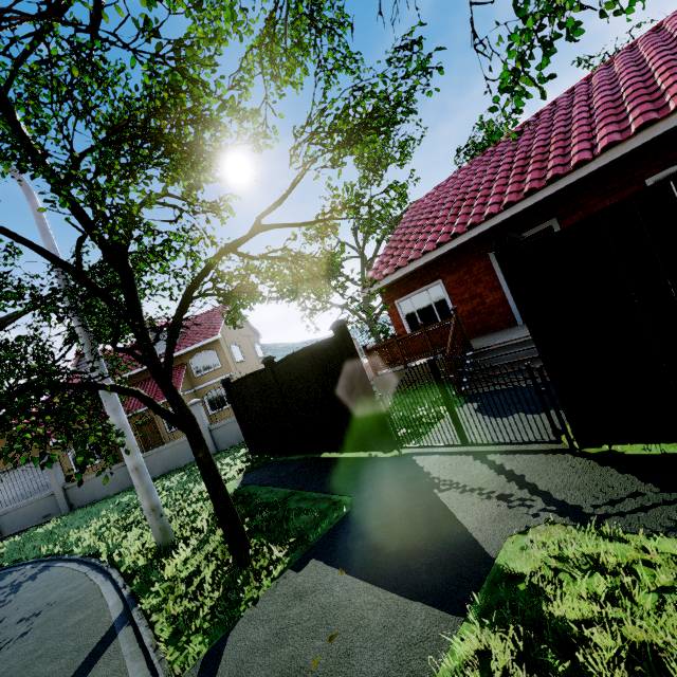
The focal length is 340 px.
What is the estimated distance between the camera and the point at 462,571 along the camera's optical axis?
9.76ft

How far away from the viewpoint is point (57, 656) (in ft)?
14.6

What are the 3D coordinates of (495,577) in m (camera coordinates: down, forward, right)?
(1.97, 2.80, 1.30)

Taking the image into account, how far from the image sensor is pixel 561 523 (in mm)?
3031

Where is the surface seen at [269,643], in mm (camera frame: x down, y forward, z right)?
(2842, 3152, -645)

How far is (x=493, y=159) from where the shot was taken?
11.3m

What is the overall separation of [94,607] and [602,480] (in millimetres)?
7406

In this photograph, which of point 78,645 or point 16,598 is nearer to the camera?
point 78,645

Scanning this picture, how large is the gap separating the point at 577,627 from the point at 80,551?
11.1 metres

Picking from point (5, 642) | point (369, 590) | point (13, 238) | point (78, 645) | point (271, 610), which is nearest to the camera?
point (369, 590)

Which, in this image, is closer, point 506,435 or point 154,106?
point 154,106

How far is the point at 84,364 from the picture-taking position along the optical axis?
1029 inches

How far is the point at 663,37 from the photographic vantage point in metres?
8.44

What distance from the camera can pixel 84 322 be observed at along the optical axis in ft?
21.0

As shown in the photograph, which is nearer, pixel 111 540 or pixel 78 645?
pixel 78 645

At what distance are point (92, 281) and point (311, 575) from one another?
4667mm

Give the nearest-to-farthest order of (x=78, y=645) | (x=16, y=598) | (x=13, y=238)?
(x=13, y=238) → (x=78, y=645) → (x=16, y=598)

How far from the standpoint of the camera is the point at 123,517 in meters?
9.88

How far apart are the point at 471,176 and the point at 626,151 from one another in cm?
599

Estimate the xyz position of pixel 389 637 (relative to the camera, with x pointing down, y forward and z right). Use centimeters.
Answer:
(236, 267, 40)

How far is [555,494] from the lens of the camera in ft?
11.2

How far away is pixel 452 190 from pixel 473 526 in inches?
463

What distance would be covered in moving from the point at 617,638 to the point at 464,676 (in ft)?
3.10
